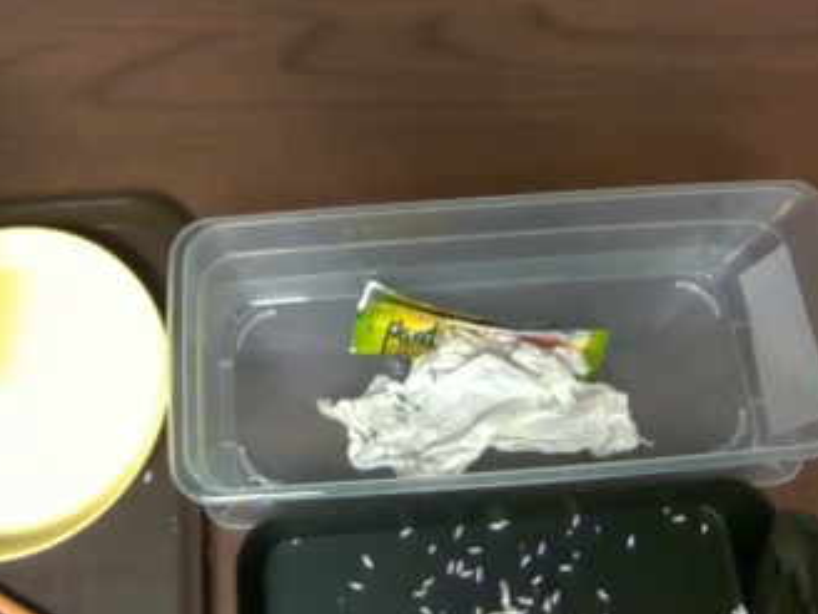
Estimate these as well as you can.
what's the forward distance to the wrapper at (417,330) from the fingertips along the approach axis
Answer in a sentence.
In the pointing direction, the distance still to close between the jaws and the wrapper at (417,330) is 32.8cm.
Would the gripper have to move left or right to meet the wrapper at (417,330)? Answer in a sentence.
To bring the tool in line with the wrapper at (417,330), nudge it right.
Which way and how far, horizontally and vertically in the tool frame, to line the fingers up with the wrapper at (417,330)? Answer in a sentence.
The alignment correction needed for the wrapper at (417,330) in gripper coordinates is 3.6cm to the right and 14.1cm down.
